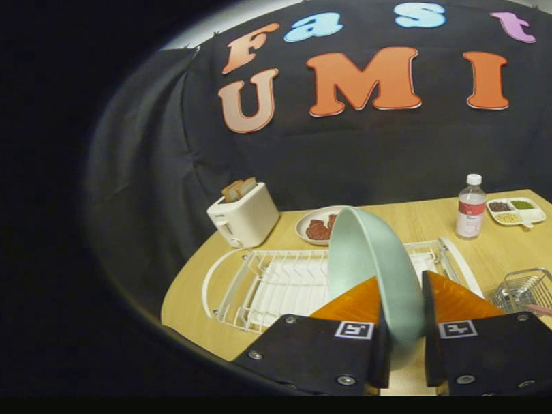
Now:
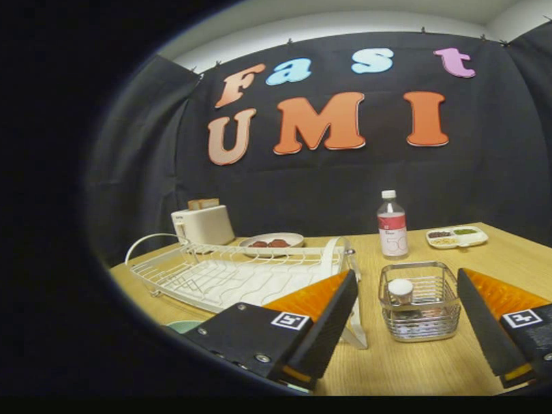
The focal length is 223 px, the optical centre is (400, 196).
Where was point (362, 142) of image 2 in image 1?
[417, 102]
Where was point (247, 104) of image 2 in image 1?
[265, 64]
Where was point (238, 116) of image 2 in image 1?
[255, 79]
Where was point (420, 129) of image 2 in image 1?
[481, 91]
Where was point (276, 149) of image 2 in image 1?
[312, 111]
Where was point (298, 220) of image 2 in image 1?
[346, 186]
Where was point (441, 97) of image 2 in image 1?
[503, 60]
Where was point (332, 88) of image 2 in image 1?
[375, 42]
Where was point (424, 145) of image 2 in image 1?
[484, 108]
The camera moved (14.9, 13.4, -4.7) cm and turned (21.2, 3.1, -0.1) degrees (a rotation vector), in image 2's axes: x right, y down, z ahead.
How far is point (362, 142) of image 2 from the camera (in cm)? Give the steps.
Match in image 1: (417, 102)
Lens distortion: too large to triangulate
Depth ≈ 74.0 cm
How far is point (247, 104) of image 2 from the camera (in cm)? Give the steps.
Match in image 1: (265, 64)
Lens distortion: too large to triangulate
Depth ≈ 69.6 cm
